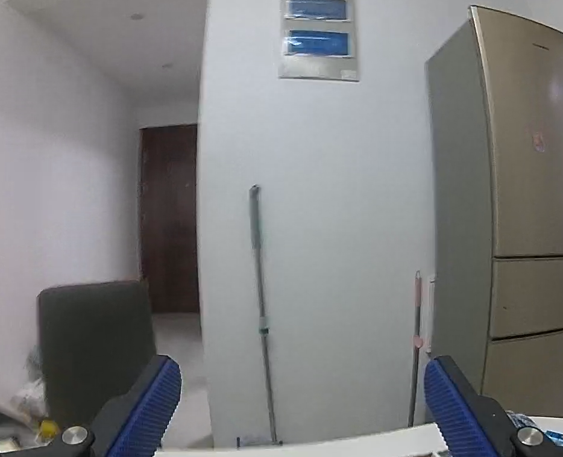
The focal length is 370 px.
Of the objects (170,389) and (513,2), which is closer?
(170,389)

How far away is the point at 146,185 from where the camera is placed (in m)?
4.010

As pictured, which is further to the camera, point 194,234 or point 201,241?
point 194,234

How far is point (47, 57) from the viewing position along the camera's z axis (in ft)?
6.517

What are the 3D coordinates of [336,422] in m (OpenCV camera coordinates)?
(0.229, 0.837, 1.429)

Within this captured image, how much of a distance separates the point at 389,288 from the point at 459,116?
724 mm

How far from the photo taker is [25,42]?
1.695 metres

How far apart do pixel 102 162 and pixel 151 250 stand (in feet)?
4.150

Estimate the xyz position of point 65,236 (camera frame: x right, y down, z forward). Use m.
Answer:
(-1.624, 0.032, 2.447)

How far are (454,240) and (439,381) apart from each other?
50.17 inches

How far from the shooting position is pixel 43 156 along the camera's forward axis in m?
2.112

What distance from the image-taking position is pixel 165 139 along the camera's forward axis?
400.1cm

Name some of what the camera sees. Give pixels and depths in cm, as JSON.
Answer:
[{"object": "tall gold fridge", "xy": [537, 214], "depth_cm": 93.1}, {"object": "mop", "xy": [262, 311], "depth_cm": 140.6}]

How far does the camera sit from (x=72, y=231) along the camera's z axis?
2.560 m

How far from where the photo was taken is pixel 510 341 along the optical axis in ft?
3.086

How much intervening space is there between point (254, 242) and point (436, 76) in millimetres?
990

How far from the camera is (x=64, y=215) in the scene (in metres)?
2.434

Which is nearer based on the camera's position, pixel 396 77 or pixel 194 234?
pixel 396 77
